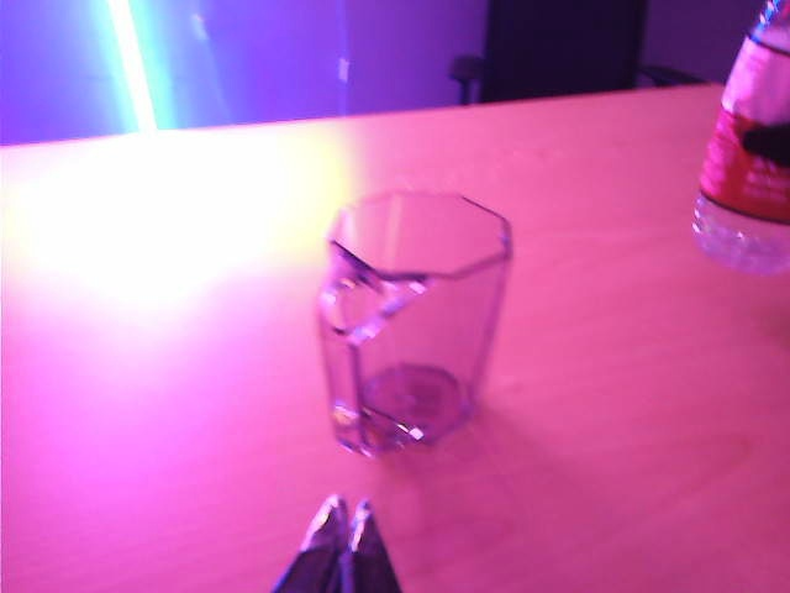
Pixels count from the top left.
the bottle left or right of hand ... Right.
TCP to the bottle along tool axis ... 247 mm.
